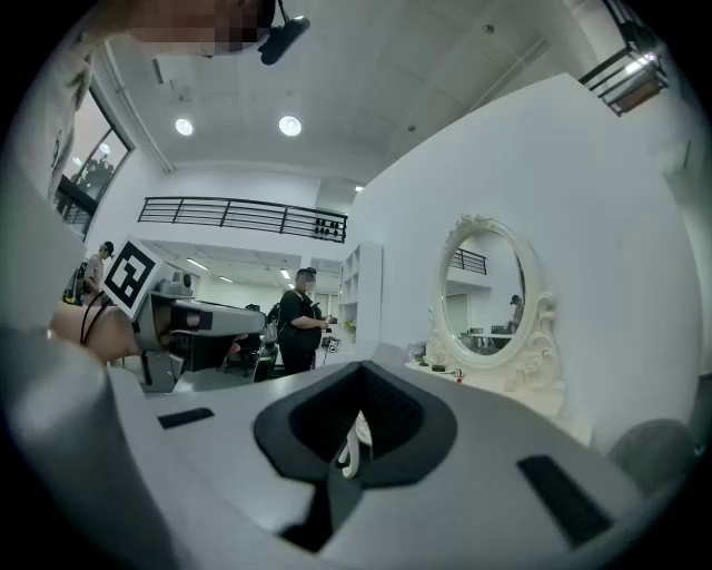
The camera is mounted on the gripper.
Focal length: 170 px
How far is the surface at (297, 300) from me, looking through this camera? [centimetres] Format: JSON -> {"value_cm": 150.4}
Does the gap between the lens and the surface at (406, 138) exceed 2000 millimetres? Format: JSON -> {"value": true}
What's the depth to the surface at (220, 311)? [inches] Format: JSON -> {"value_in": 6.0}
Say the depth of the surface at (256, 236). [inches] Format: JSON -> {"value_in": 132.8}
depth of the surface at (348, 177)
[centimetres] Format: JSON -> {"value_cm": 429.5}
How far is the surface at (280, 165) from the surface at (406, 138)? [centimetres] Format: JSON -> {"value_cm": 328.5}
